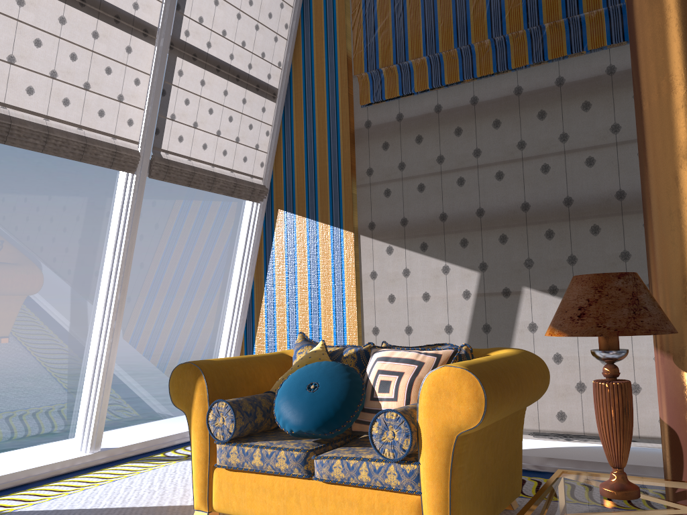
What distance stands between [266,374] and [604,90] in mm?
3064

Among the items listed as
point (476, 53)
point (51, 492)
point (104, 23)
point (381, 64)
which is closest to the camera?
point (51, 492)

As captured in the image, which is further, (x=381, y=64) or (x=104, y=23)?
(x=381, y=64)

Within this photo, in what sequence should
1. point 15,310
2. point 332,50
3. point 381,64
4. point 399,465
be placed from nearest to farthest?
point 399,465 → point 381,64 → point 332,50 → point 15,310

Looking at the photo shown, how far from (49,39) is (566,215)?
12.0 feet

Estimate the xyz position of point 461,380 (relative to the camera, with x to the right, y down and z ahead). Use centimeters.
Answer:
(42, 47, 238)

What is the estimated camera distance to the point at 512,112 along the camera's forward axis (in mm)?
4569

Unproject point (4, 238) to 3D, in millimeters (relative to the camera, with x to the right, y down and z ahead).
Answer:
(-14165, -1024, 23950)

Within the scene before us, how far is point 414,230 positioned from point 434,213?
22 cm

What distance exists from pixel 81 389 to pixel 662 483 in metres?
24.0

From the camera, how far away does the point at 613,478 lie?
2.10m

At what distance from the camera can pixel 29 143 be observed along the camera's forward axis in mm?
3694

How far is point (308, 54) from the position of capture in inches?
219

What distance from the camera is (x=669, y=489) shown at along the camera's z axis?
341 inches

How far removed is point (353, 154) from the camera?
17.4 feet

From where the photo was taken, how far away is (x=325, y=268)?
531cm

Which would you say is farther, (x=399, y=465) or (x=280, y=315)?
(x=280, y=315)

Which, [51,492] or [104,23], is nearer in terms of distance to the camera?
[51,492]

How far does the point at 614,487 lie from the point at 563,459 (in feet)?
6.06

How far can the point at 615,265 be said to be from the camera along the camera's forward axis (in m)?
4.13

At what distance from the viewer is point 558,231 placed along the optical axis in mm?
4340

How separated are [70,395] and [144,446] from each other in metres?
23.7

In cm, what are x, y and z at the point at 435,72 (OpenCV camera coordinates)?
(64, -156, 485)
